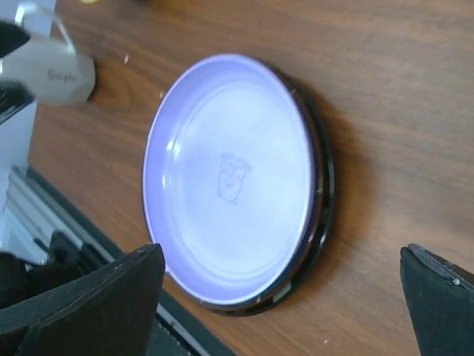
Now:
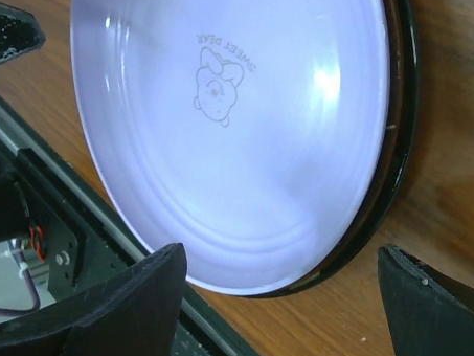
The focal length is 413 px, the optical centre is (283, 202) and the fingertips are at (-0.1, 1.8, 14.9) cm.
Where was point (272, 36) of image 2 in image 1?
[261, 152]
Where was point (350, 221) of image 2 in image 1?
[301, 240]
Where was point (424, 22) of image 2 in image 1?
[338, 142]
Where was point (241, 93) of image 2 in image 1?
[244, 184]
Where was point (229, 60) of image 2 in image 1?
[238, 166]
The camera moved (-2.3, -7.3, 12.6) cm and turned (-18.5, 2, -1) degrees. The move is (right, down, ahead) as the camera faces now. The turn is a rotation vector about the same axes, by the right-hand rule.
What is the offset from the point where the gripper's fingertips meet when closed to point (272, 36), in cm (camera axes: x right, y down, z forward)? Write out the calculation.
In image 1: (261, 152)
Lens distortion: small
With the camera's turn undone = (261, 152) rotated by (18.5, -2, 1) degrees = (246, 5)
Parallax in y = 5 - 36 = -31 px
Pixels from centre = 5 - 202 = -197 px
Depth = (focal length * move down - pixels from centre * move ahead) / parallax = (413 * (-7.3) - (-197) * 12.6) / (-31) = (-3014.9 - (-2482.2)) / (-31) = -532.7 / (-31) = 17.2 cm
Right of the camera = (x - centre x) * depth / focal length = (272 - 283) * 17.2 / 413 = -0.5 cm
Down from the camera = (y - centre y) * depth / focal length = (36 - 202) * 17.2 / 413 = -6.9 cm
From the fingertips = (right, down, depth) - fingertips = (-0.5, -6.9, 17.2) - (-0.1, 1.8, 14.9) = (-0.4, -8.7, 2.3) cm
If I closed now, would that point be between the fingertips? no
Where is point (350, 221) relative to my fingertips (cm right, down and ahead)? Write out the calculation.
In image 1: (301, 240)
Lens distortion: small
With the camera's turn undone = (301, 240) rotated by (18.5, -2, 1) degrees = (287, 105)
Parallax in y = 105 - 221 = -116 px
Pixels from centre = 105 - 202 = -97 px
Depth = (focal length * move down - pixels from centre * move ahead) / parallax = (413 * (-7.3) - (-97) * 12.6) / (-116) = (-3014.9 - (-1222.2)) / (-116) = -1792.7 / (-116) = 15.5 cm
Right of the camera = (x - centre x) * depth / focal length = (350 - 283) * 15.5 / 413 = 2.5 cm
Down from the camera = (y - centre y) * depth / focal length = (221 - 202) * 15.5 / 413 = 0.7 cm
From the fingertips = (right, down, depth) - fingertips = (2.5, 0.7, 15.5) - (-0.1, 1.8, 14.9) = (2.6, -1.1, 0.6) cm
If I closed now, would that point be between the fingertips? maybe
